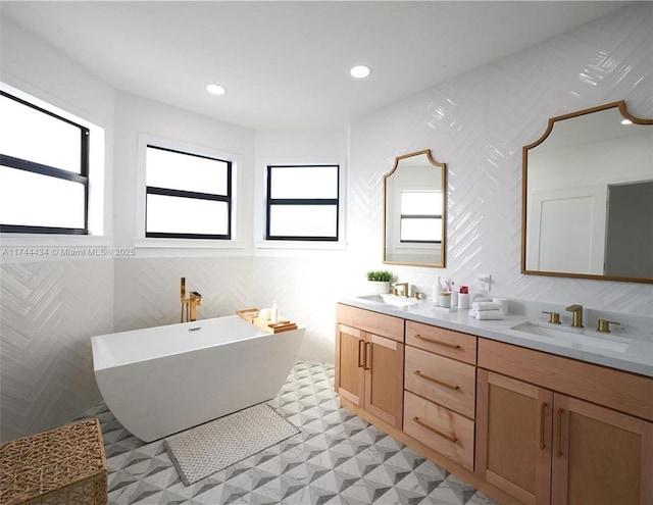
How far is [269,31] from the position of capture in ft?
6.62

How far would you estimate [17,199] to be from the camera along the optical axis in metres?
2.23

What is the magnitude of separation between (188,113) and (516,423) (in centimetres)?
367

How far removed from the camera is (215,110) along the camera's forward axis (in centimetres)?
329

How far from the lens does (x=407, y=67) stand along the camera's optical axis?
7.89ft

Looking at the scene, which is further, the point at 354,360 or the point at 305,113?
the point at 305,113

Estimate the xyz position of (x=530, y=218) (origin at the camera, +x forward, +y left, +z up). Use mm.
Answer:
(2139, -1319, 218)

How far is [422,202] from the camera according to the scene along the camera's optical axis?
2.78m

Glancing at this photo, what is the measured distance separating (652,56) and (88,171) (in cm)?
385

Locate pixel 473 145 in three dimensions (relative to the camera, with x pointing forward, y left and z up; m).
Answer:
(2.43, -1.08, 0.79)

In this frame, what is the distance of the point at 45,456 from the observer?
154 cm

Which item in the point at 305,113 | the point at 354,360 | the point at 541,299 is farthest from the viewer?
the point at 305,113

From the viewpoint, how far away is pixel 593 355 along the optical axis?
4.55 ft

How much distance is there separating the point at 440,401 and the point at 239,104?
2.97 m

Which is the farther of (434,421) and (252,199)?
(252,199)

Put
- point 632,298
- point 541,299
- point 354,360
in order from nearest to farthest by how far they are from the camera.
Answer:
point 632,298
point 541,299
point 354,360

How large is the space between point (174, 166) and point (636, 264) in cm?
375

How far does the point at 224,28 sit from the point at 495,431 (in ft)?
9.02

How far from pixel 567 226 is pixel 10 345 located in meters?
3.51

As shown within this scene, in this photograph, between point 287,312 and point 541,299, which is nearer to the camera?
point 541,299

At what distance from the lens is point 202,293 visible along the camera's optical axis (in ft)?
11.4

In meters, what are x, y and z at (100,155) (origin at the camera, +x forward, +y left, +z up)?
(2.78, 1.91, 0.82)

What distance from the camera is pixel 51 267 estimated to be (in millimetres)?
2312
